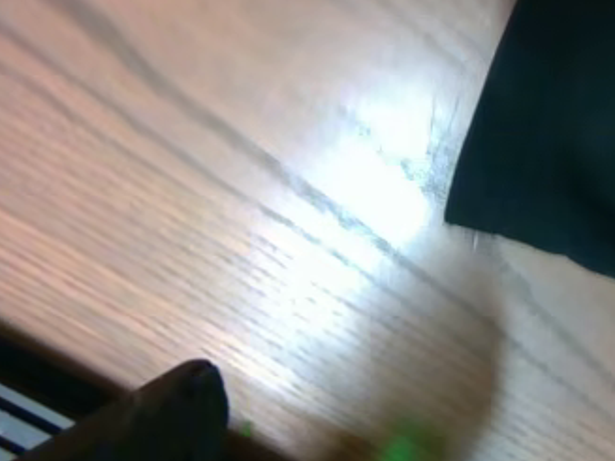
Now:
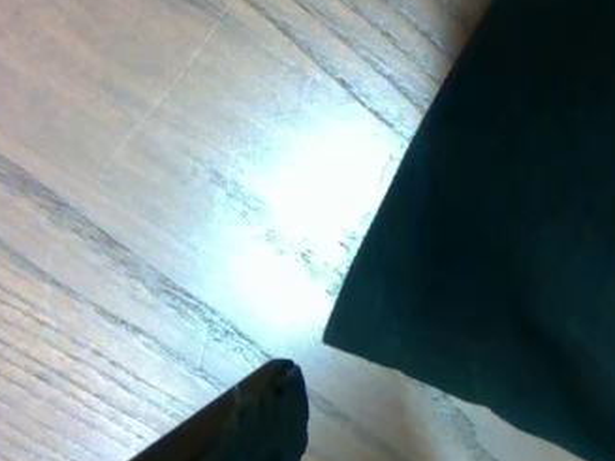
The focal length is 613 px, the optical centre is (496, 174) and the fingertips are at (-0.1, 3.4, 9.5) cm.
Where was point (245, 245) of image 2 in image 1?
[362, 157]
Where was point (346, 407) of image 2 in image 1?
[439, 276]
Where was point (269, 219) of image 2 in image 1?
[377, 137]
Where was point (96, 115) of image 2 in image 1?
[259, 73]
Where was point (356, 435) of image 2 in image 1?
[445, 297]
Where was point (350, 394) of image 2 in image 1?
[442, 267]
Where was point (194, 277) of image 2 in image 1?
[328, 182]
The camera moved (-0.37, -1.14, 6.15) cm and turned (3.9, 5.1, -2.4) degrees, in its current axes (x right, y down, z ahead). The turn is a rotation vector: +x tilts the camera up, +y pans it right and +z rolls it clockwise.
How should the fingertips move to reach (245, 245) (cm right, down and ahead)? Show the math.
Match in image 1: (362, 157)
Lens distortion: small
Without the rotation = (362, 157) rotated by (-3.9, -5.1, 2.4) degrees = (303, 192)
Shift in x = 303 - 245 = 58 px
Pixels from centre = 303 - 496 = -193 px
Depth = (focal length * move right - pixels from centre * move ahead) / shift = (613 * (-0.37) - (-193) * 6.15) / 58 = (-226.81 - (-1186.95)) / 58 = 960.14 / 58 = 16.6 cm
Right of the camera = (x - centre x) * depth / focal length = (245 - 496) * 16.6 / 613 = -6.8 cm
Down from the camera = (y - centre y) * depth / focal length = (245 - 174) * 16.6 / 613 = 1.9 cm
From the fingertips = (right, down, depth) - fingertips = (-6.8, 1.9, 16.6) - (-0.1, 3.4, 9.5) = (-6.7, -1.5, 7.1) cm
Would the fingertips close on that exact spot? no
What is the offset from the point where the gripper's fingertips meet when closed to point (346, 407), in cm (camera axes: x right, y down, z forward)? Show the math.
Match in image 1: (439, 276)
Lens distortion: small
Without the rotation = (439, 276) rotated by (-3.9, -5.1, 2.4) degrees = (377, 317)
Shift in y = 317 - 407 = -90 px
Pixels from centre = 317 - 174 = 143 px
Depth = (focal length * move down - pixels from centre * move ahead) / shift = (613 * (-1.14) - 143 * 6.15) / (-90) = (-698.82 - 879.45) / (-90) = -1578.27 / (-90) = 17.5 cm
Right of the camera = (x - centre x) * depth / focal length = (346 - 496) * 17.5 / 613 = -4.3 cm
Down from the camera = (y - centre y) * depth / focal length = (407 - 174) * 17.5 / 613 = 6.7 cm
From the fingertips = (right, down, depth) - fingertips = (-4.3, 6.7, 17.5) - (-0.1, 3.4, 9.5) = (-4.2, 3.3, 8.0) cm
Would the fingertips close on that exact spot? no
